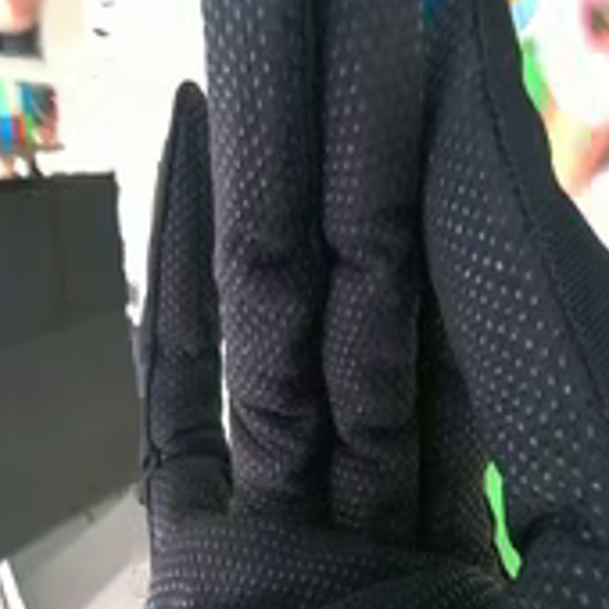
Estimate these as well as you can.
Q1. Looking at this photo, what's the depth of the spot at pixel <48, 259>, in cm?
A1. 70.0 cm.

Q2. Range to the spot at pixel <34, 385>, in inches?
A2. 27.1 in.

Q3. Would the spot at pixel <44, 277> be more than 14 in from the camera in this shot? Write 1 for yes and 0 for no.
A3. 1

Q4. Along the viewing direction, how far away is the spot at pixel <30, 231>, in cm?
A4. 67.8 cm.

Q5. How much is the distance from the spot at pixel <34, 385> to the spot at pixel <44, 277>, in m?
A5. 0.104 m.

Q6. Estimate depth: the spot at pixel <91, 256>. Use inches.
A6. 29.8 in.

